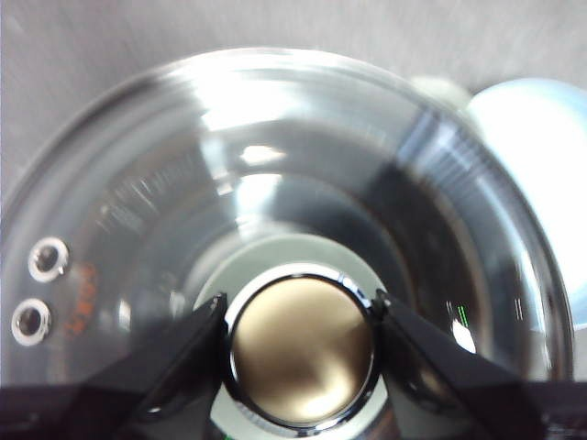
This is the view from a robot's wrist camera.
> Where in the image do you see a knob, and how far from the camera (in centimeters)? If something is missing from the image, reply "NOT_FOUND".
[302, 348], 10.6 centimeters
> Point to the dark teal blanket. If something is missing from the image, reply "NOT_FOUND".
NOT_FOUND
